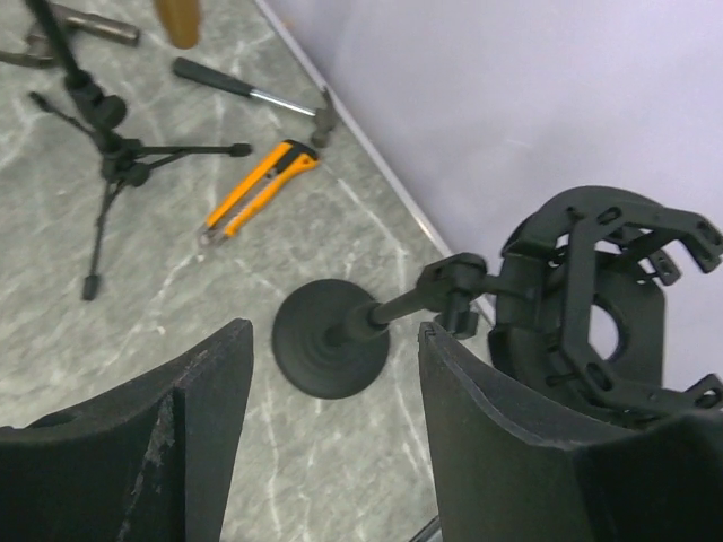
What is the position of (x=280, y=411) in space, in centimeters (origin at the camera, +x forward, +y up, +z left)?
(43.2, -12.4, 7.2)

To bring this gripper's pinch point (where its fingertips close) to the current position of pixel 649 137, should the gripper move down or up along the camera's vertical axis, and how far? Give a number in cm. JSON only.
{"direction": "up", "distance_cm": 10.0}

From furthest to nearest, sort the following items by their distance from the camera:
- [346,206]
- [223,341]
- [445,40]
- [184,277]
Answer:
[346,206] > [184,277] > [445,40] > [223,341]

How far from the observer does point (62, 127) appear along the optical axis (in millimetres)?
440

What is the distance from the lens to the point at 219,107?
1.581ft

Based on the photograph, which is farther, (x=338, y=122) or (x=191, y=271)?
(x=338, y=122)

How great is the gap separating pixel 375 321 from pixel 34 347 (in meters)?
0.30

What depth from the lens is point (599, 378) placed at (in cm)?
17.8

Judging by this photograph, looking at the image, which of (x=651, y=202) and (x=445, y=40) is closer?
(x=651, y=202)

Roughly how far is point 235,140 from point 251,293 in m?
0.15

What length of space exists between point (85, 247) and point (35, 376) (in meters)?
0.11

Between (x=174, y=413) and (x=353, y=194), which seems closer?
(x=174, y=413)

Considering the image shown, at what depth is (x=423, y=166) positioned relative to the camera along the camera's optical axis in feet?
1.68

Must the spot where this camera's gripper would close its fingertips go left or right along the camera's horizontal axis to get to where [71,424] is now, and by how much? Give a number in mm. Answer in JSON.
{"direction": "left", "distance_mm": 34}

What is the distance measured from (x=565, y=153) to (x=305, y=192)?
24.0cm

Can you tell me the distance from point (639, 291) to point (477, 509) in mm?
191

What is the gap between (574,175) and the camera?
1.187ft

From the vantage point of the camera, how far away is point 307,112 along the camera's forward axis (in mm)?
495

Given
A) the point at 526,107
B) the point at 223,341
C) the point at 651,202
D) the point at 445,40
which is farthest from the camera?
the point at 445,40

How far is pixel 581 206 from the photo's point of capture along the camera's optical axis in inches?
7.93

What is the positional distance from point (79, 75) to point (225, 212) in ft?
0.58

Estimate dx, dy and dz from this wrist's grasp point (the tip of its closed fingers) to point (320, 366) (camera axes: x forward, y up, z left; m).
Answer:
(0.287, -0.067, 0.028)

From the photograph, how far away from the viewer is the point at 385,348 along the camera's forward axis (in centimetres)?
45.7

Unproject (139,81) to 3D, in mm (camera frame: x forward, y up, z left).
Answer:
(467, 183, 216)

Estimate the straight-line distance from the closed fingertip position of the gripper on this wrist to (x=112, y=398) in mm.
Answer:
72

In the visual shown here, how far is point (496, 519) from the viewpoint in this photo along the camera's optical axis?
0.07m

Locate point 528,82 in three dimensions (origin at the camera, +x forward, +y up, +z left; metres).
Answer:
(0.347, 0.133, -0.117)
